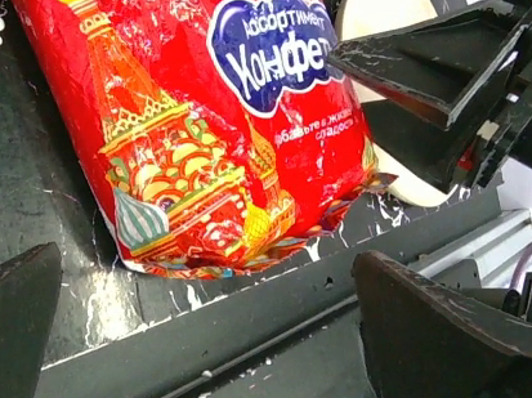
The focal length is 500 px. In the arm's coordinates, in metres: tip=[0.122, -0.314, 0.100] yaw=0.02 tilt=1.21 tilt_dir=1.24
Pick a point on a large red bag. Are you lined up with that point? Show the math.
Large red bag: pixel (175, 17)
Where the gripper would land, going straight down: (68, 275)
Error right in the image ≈ 0.018 m
Error up in the image ≈ 0.110 m
Image right, in the arm's axes = (cos(yaw), sin(yaw)) = (cos(0.02), sin(0.02)) = (1.000, 0.020)
Image up, in the arm's axes = (-sin(yaw), cos(yaw)) = (-0.020, 1.000)
Move = error right · image right + error up · image up = 0.018 · (1.000, 0.020) + 0.110 · (-0.020, 1.000) = (0.016, 0.110) m
New position = tip + move = (0.122, -0.314) + (0.016, 0.110) = (0.138, -0.204) m
Length of the move = √(0.016² + 0.110²) = 0.111 m
Lined up (within 0.02 m)? 0.111 ≥ 0.02, so no
